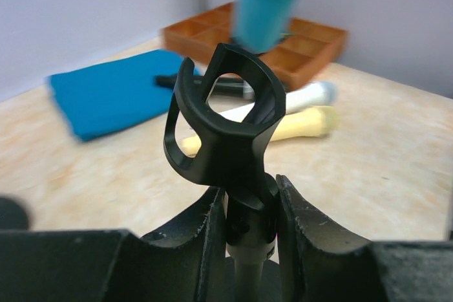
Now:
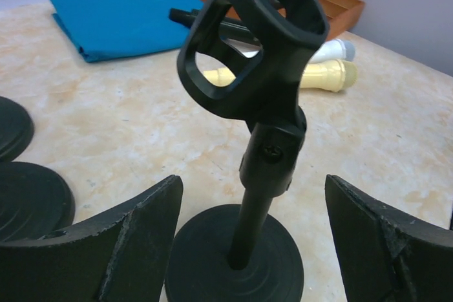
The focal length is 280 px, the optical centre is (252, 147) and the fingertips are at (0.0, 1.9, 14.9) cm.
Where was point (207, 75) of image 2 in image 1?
[183, 145]
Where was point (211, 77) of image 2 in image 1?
[188, 145]
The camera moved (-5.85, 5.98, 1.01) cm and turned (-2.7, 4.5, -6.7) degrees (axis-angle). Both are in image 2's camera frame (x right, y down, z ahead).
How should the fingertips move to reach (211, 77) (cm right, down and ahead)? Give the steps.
In image 1: (188, 145)
Lens distortion: small
With the camera's turn undone = (188, 145) rotated by (2.7, -4.5, 6.7) degrees = (166, 123)
Parallax in y = 123 - 77 = 46 px
Pixels from centre = 123 - 147 = -24 px
Depth = (focal length * move down - pixels from centre * move ahead) / parallax = (280 * 5.98 - (-24) * 1.01) / 46 = (1674.4 - (-24.24)) / 46 = 1698.64 / 46 = 36.9 cm
Right of the camera = (x - centre x) * depth / focal length = (211 - 252) * 36.9 / 280 = -5.4 cm
Down from the camera = (y - centre y) * depth / focal length = (77 - 147) * 36.9 / 280 = -9.2 cm
From the fingertips = (right, down, depth) - fingertips = (-5.4, -9.2, 36.9) - (0.0, 1.9, 14.9) = (-5.4, -11.1, 22.0) cm
Would the fingertips close on that exact spot? no
